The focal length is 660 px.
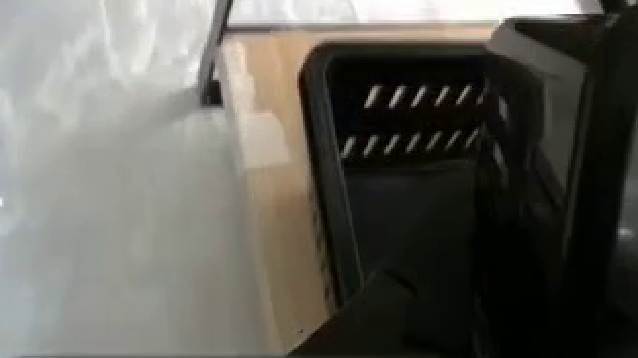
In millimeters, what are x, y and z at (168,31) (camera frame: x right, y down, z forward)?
(-55, -55, 256)

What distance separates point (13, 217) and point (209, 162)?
60mm

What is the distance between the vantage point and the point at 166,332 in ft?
0.729

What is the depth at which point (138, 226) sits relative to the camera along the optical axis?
0.756ft

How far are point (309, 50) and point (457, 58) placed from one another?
0.046m

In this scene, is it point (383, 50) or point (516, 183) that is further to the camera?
point (383, 50)

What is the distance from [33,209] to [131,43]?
66mm

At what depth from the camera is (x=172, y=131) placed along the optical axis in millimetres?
244

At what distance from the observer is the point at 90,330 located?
8.55 inches

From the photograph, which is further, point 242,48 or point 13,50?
point 13,50

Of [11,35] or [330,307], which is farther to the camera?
[11,35]

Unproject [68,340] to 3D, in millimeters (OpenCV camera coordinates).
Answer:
(-71, 46, 215)

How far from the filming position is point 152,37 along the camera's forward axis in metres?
0.254

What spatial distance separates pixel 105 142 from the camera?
0.778 feet

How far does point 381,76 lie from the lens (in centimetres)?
20.7

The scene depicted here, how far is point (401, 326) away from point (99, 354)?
0.562 feet

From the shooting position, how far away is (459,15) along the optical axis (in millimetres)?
297

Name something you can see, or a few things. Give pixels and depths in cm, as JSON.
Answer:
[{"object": "shelf basket", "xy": [391, 144], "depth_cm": 22.6}]
